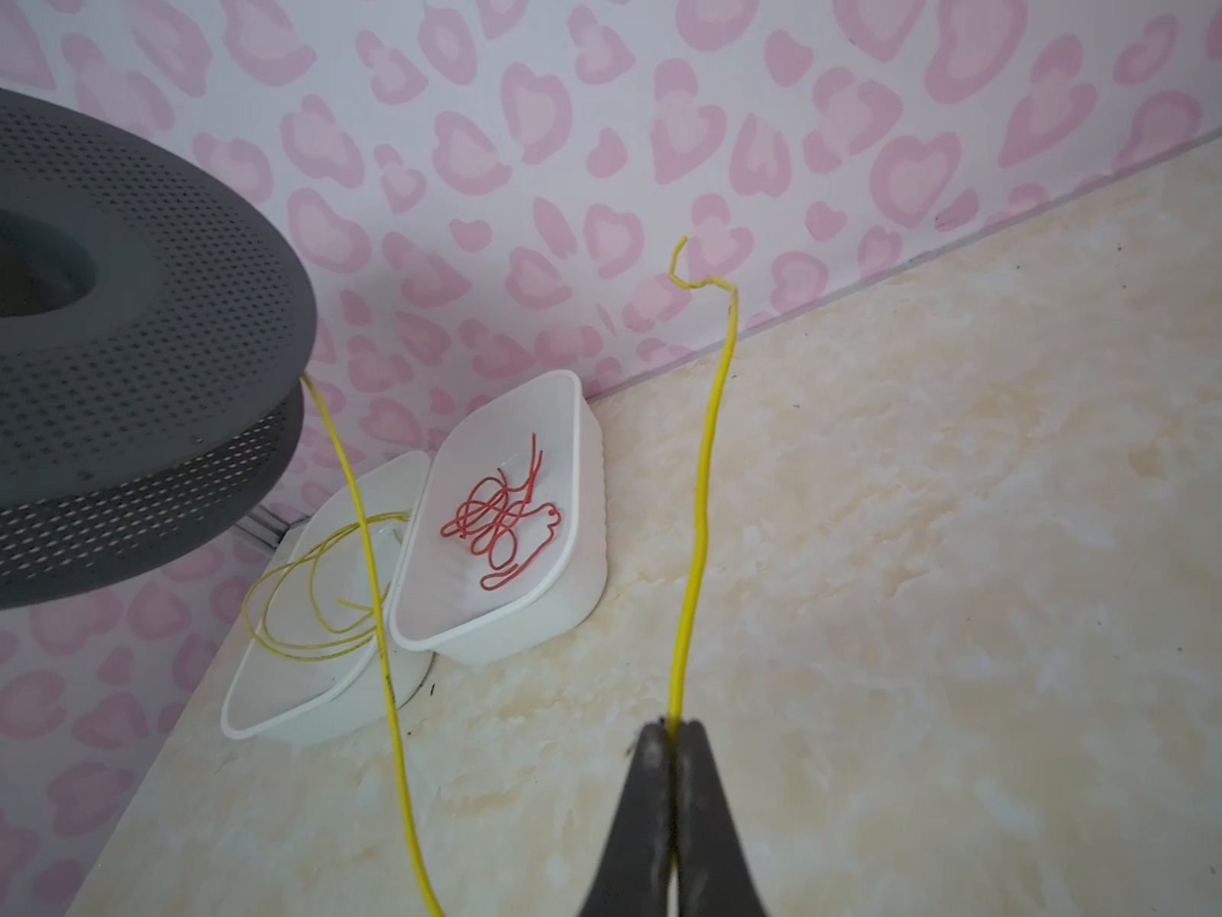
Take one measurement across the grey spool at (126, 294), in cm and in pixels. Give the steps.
Physical size ≈ 18.7 cm
Edge pixels: (126, 133), (126, 577)
Size in the image = 577 - 133 = 444 px
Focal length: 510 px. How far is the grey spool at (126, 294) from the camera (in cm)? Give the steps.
Distance from the camera = focal length × physical size / size in the image = 510 × 18.7 / 444 = 21.5 cm
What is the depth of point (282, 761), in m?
0.44
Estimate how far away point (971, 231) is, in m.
0.47
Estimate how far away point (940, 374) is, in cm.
37.4
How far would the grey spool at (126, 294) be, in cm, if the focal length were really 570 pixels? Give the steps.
Distance from the camera = focal length × physical size / size in the image = 570 × 18.7 / 444 = 24.0 cm
